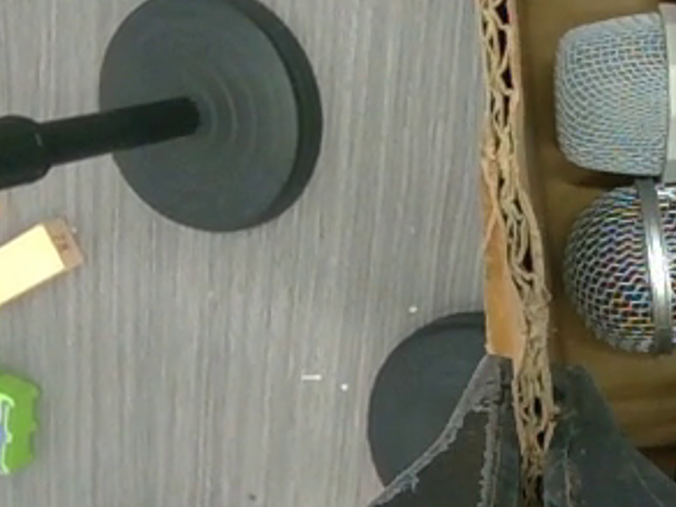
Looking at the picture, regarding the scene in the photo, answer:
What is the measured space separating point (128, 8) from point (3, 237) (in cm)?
14.8

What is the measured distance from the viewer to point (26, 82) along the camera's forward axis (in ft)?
1.732

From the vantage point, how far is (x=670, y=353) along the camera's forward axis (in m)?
0.262

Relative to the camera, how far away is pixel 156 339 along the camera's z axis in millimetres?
529

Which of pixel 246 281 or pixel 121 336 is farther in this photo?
pixel 121 336

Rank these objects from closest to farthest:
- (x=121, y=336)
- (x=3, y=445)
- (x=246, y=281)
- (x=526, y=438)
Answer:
(x=526, y=438), (x=246, y=281), (x=121, y=336), (x=3, y=445)

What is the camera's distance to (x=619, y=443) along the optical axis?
102 millimetres

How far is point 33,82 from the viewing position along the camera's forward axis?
20.69 inches

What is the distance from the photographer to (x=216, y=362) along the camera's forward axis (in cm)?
51.4

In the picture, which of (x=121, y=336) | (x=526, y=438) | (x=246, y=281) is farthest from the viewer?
(x=121, y=336)

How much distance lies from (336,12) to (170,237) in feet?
0.470

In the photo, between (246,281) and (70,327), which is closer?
(246,281)

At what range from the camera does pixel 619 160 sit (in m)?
0.258

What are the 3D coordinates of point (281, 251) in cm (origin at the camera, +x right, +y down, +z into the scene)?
(-2.3, -0.1, 47.8)

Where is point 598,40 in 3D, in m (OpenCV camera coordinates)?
(0.068, -0.056, 0.255)

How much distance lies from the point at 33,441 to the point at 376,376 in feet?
0.721

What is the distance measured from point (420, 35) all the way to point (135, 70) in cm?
13.4

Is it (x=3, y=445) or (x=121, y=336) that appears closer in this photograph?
(x=121, y=336)

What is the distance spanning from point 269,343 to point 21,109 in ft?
0.557

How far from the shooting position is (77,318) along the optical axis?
1.808 feet

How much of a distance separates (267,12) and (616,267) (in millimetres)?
241

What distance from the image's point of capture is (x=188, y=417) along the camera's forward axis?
53.2cm

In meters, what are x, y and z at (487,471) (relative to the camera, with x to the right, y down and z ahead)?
(0.015, 0.021, 0.098)
